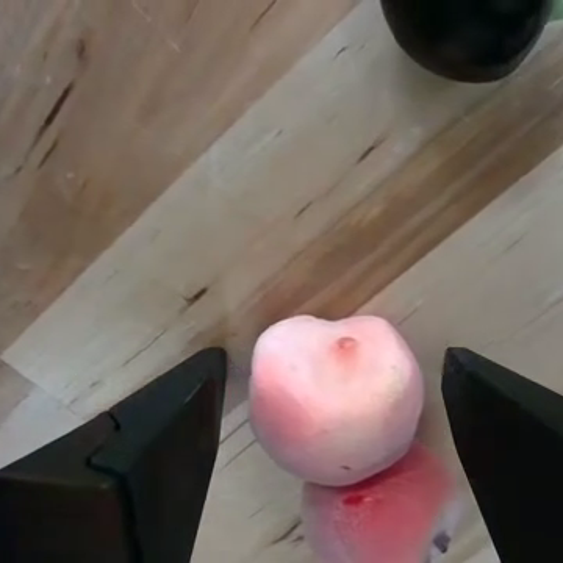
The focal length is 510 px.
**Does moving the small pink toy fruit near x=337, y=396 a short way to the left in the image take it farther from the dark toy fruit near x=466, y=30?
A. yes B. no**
A

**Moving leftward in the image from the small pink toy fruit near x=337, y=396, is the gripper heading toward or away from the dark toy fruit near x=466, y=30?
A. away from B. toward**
A

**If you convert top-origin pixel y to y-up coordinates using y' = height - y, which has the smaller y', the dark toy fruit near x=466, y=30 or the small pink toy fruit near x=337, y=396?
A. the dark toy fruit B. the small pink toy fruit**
B

